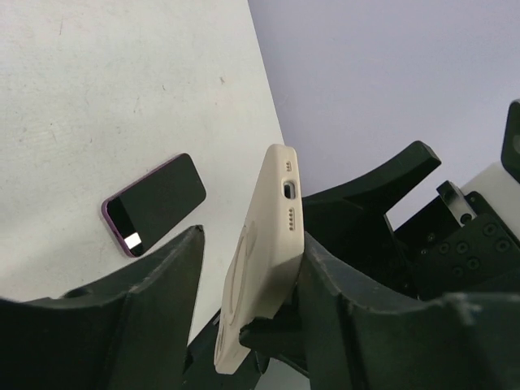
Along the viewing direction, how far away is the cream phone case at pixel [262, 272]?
126 mm
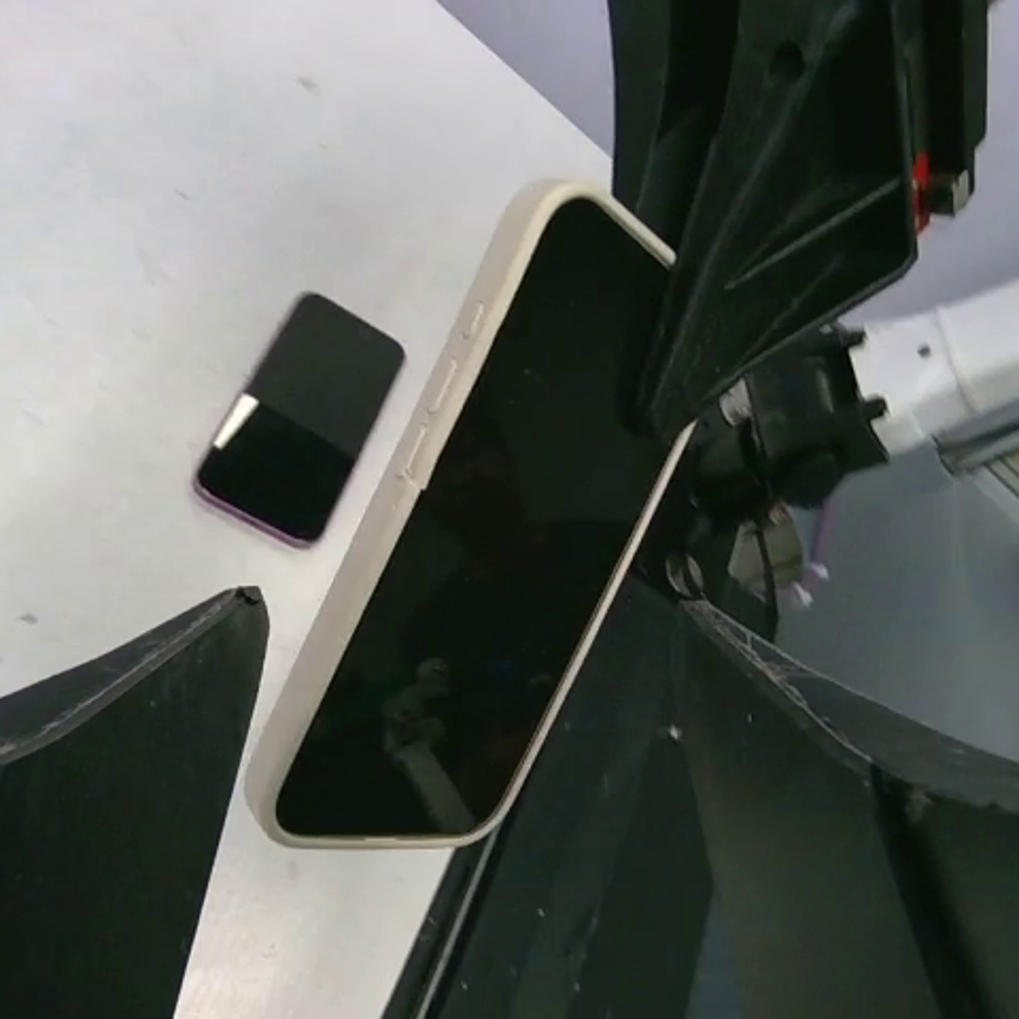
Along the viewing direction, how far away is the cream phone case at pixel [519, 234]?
158 mm
